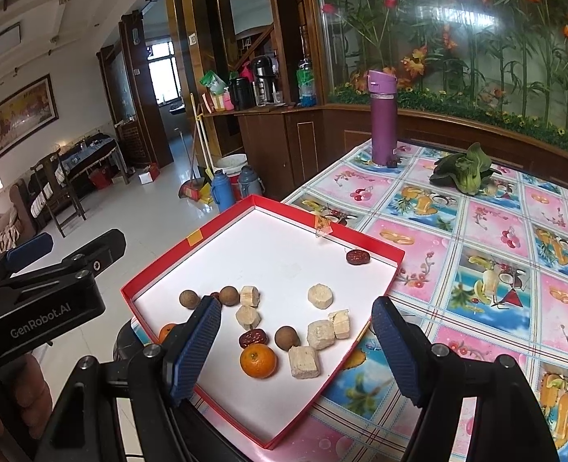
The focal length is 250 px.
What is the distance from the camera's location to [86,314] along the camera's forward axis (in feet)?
0.259

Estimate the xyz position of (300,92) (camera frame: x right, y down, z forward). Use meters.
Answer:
(0.092, -0.849, 1.378)

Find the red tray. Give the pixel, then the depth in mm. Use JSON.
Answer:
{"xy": [398, 259], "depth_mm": 285}

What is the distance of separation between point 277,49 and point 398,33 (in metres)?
0.745

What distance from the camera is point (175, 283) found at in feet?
1.017

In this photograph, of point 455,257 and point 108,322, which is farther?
point 108,322

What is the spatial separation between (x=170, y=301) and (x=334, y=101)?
1.454 m

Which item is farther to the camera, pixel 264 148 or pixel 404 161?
pixel 264 148

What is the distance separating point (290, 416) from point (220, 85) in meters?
1.976

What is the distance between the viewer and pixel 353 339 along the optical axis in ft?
0.737

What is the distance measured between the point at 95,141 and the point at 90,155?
1.146 feet

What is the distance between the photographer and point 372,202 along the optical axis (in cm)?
42.3

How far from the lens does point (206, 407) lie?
18.6 centimetres

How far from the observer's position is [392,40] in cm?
95.7

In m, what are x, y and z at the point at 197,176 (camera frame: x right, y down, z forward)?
(-0.862, -0.535, 2.356)

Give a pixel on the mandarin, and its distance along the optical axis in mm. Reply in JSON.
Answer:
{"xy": [258, 361], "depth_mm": 194}

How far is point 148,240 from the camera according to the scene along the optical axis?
1.789 meters

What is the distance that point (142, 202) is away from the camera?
2397 mm

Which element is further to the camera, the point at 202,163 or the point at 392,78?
the point at 202,163
